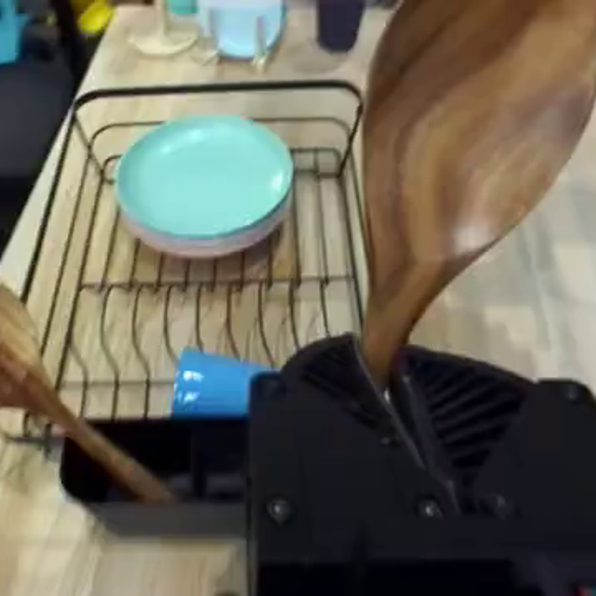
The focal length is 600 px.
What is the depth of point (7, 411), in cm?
52.3
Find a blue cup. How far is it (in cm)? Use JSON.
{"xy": [212, 378], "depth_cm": 43.2}
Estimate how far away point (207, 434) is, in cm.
38.6
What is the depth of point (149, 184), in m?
0.613
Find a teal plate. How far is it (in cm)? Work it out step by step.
Pixel: (204, 171)
Edges: (116, 177), (292, 177)
Span in the image = 292 − 116 = 176 px
Physical span ≈ 17.5 cm
Depth = focal length × physical span ÷ span in the image = 600 × 17.5 ÷ 176 = 59.7 cm
